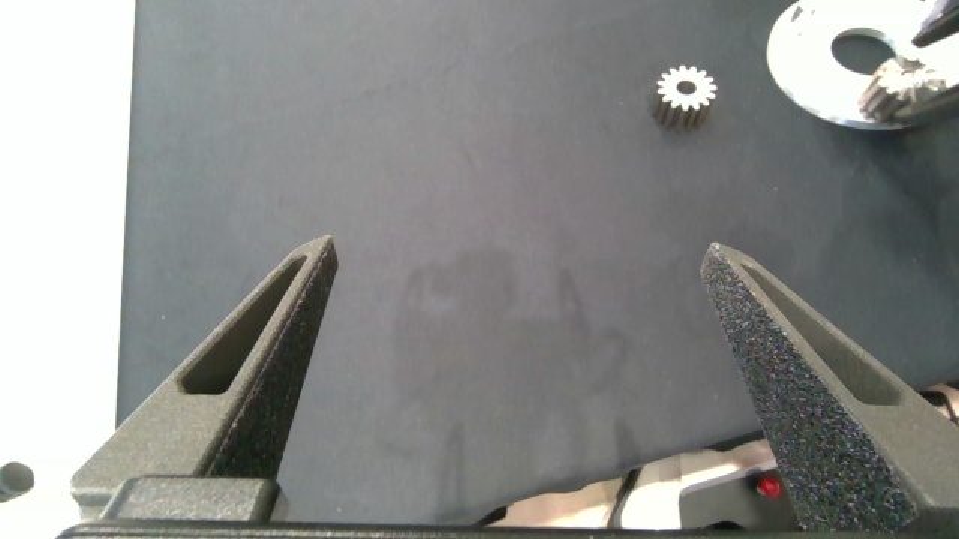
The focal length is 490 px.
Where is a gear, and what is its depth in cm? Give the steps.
Pixel: (687, 89)
Edges: (681, 126), (689, 67)
Apparent size = sqrt((689 - 681)^2 + (126 - 67)^2) = 60 px
True size ≈ 4.6 cm
Distance = focal length * true size / apparent size = 490 * 4.6 / 60 = 37.6 cm
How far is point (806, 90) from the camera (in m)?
0.374
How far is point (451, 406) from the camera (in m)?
0.317
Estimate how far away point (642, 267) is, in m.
0.339
